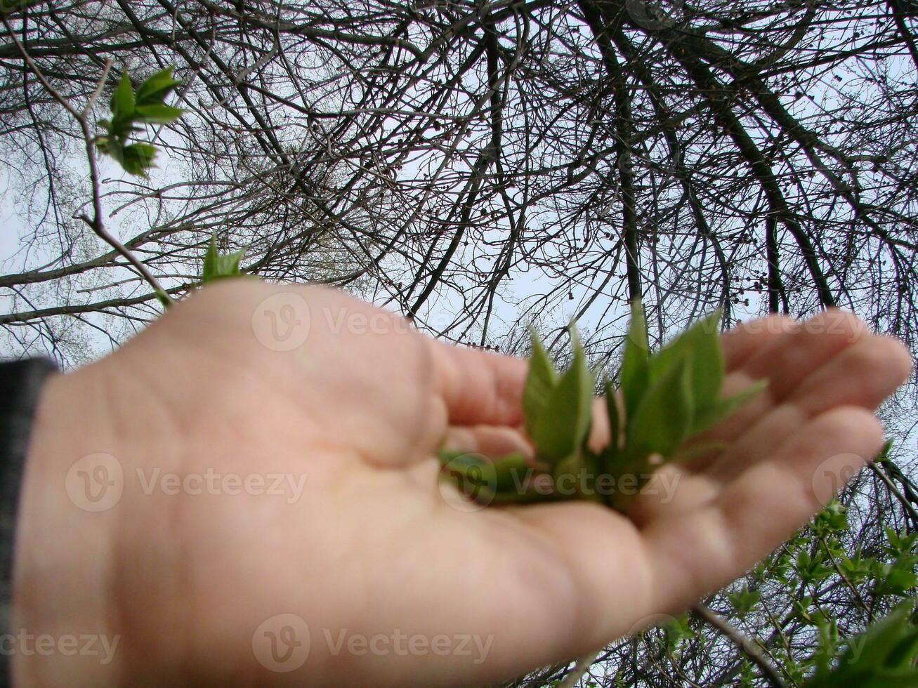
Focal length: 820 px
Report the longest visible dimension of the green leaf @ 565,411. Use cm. 2.8 cm
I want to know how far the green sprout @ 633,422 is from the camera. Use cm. 18.0 cm
